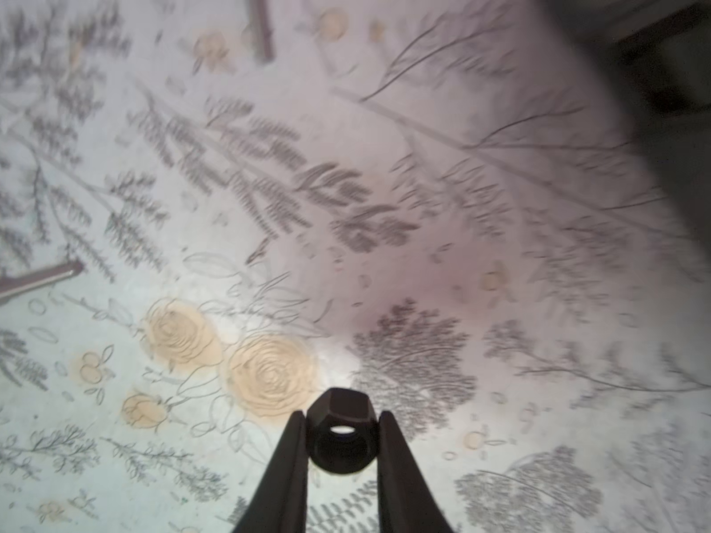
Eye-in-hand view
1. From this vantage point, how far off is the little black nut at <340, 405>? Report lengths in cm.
8.7
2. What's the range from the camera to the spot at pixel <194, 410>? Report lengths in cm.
13.1
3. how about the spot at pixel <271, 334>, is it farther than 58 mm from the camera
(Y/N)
Y
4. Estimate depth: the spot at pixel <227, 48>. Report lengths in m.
0.101
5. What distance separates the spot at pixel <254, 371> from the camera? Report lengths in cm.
12.9
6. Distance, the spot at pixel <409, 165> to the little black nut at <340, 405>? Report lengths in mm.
82
